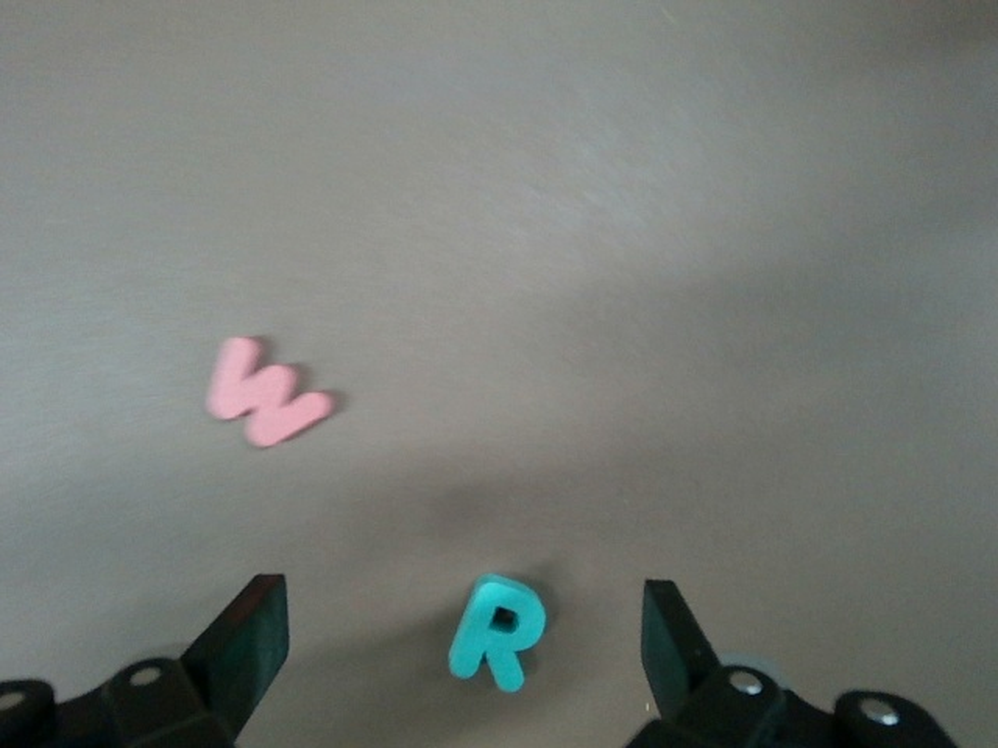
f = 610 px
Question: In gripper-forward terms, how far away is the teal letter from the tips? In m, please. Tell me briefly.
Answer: 0.036 metres forward.

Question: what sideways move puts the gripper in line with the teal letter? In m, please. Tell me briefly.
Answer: For the teal letter: 0.010 metres right.

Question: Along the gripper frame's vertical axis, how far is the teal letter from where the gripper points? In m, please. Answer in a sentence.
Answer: Shift 0.021 metres down to line up.

